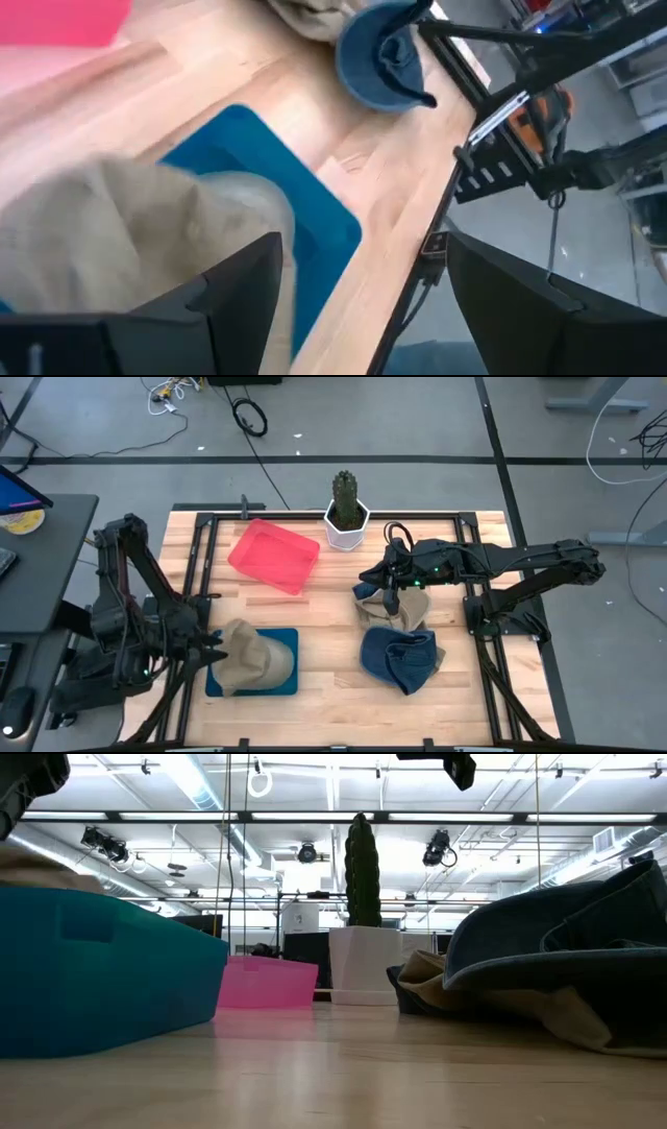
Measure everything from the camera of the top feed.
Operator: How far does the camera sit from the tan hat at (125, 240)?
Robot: 18.4 centimetres
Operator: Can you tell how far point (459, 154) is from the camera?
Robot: 66.3 centimetres
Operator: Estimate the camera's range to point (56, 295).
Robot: 16.3 centimetres
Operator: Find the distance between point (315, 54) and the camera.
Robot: 50.7 centimetres
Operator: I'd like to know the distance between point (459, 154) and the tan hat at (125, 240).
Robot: 60.7 centimetres
